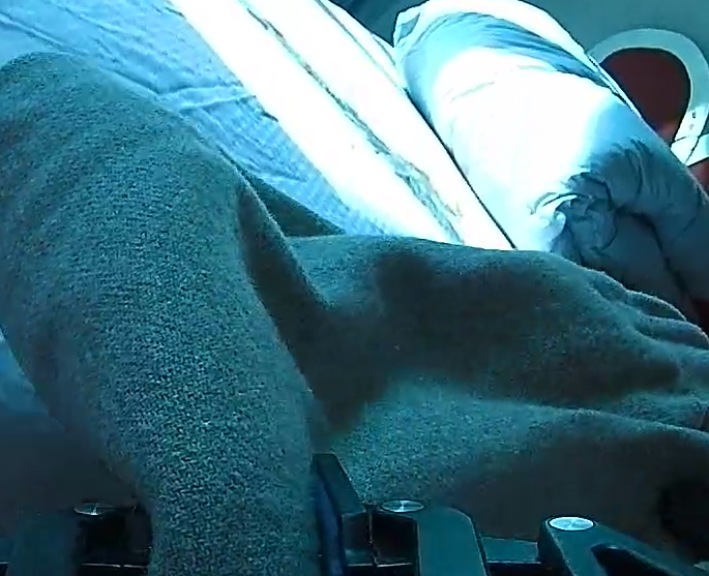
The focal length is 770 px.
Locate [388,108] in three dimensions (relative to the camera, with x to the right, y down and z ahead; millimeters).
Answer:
(48, -238, 1014)

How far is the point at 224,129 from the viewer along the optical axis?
0.50m

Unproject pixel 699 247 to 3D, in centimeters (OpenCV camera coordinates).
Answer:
(53.4, -6.1, 111.2)

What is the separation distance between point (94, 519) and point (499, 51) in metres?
1.13

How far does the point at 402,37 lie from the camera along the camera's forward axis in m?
1.28

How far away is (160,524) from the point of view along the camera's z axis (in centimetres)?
10.8

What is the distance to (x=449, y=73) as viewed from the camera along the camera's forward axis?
1.15 metres

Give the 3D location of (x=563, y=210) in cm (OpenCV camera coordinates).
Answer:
(26.0, -9.5, 93.3)

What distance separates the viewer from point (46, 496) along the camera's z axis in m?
0.20

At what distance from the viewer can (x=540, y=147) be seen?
3.214 ft

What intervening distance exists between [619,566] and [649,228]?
1055 mm

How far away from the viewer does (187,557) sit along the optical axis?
0.345 feet

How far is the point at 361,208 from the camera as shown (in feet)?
1.99

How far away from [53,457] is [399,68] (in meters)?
1.18

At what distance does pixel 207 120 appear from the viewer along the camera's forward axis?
488 mm
